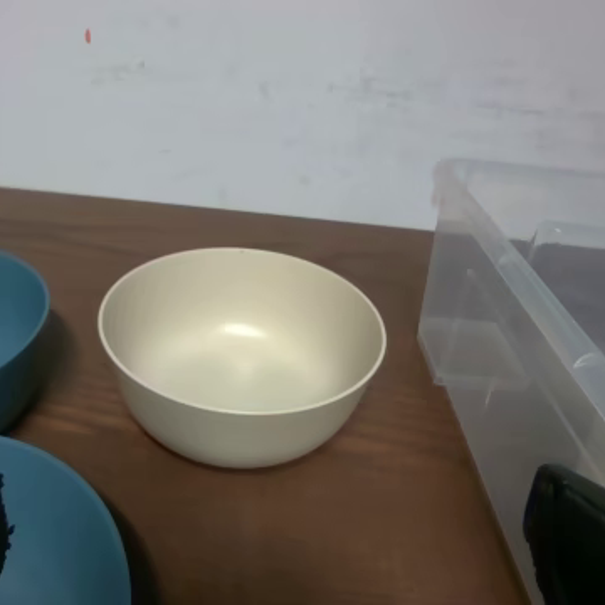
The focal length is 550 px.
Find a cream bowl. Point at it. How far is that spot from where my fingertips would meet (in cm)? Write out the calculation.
Where the fingertips would meet: at (251, 496), depth ≈ 9.5 cm
Cream bowl: at (242, 335), depth ≈ 39.9 cm
Ahead = object depth - fingertip depth = 39.9 - 9.5 = 30.4 cm
Right of the fingertips ≈ -0.9 cm
Down from the fingertips ≈ -1.1 cm
Distance = sqrt(ahead^2 + right^2 + down^2) = sqrt(30.4^2 + (-0.9)^2 + (-1.1)^2) = 30.4 cm
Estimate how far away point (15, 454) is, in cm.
22.5
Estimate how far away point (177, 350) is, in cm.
38.1
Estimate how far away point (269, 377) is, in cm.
37.7
